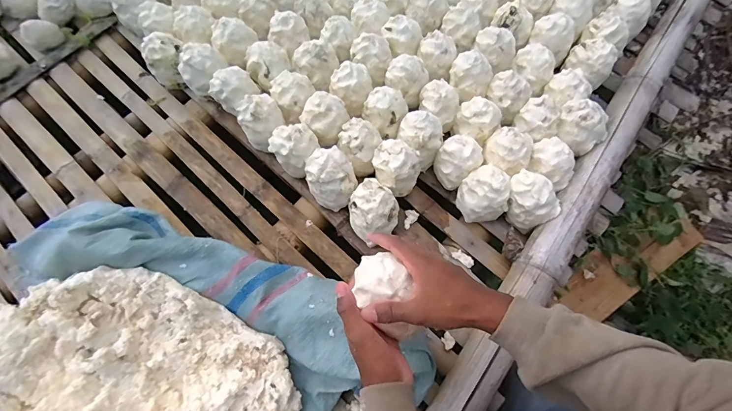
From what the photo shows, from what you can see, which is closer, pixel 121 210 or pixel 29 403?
pixel 29 403

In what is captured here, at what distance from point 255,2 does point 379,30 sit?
0.263 meters

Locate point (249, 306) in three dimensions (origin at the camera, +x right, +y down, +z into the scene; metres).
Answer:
(-0.191, 0.165, 0.594)

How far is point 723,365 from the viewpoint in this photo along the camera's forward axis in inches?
11.77

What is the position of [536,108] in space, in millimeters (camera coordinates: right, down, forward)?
(316, -179, 670)

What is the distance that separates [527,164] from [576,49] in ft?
0.961

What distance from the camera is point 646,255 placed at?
1444 mm

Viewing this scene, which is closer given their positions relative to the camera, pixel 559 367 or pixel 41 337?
pixel 559 367

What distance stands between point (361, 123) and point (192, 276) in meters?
0.387

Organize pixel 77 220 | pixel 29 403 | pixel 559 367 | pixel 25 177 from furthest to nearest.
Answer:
pixel 25 177, pixel 77 220, pixel 29 403, pixel 559 367

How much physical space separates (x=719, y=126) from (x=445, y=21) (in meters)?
1.702

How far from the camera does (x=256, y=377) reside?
55.3 centimetres

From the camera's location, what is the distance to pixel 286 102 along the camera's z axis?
27.51 inches

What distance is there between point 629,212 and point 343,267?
134.9cm

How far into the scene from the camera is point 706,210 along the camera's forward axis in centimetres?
156.2

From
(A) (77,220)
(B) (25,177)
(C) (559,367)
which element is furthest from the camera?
(B) (25,177)

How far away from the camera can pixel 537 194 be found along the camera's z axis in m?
0.603

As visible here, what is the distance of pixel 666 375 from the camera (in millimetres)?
300

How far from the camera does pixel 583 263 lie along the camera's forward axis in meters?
1.382

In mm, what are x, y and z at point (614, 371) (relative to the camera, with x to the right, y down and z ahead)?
(216, 145, 315)

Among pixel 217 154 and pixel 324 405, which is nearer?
pixel 324 405

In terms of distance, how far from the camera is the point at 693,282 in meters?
1.472

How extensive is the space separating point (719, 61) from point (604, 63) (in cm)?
172.6
